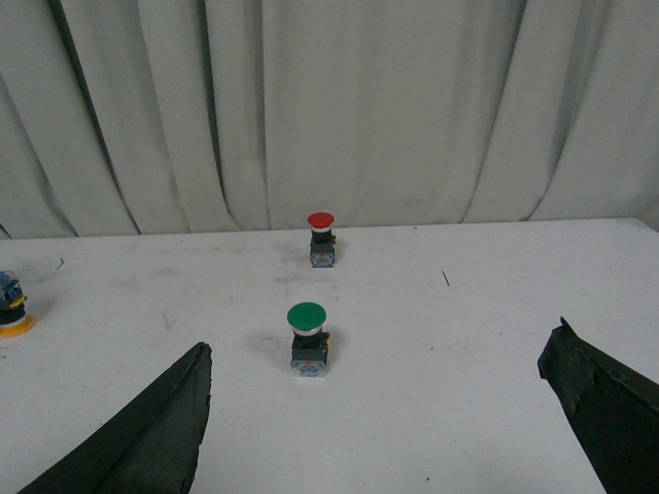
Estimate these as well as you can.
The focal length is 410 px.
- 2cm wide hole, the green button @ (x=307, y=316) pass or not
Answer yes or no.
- No
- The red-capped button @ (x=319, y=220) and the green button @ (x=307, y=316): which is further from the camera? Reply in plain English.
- Probably the red-capped button.
